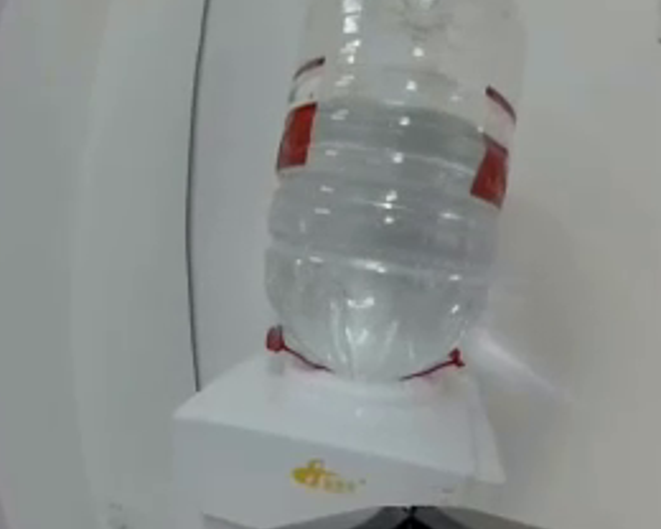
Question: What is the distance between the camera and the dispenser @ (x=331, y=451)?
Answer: 29.7 cm

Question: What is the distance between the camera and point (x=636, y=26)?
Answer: 46.0 cm

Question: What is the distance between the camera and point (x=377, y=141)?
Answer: 31.9 cm

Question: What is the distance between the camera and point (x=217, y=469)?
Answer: 32.3 cm

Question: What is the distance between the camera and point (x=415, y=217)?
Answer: 31.8 cm

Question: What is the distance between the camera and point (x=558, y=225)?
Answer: 50.7 cm

